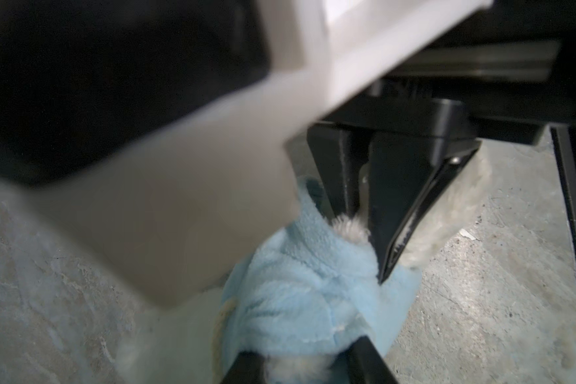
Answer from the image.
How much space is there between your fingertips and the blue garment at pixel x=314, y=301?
21 millimeters

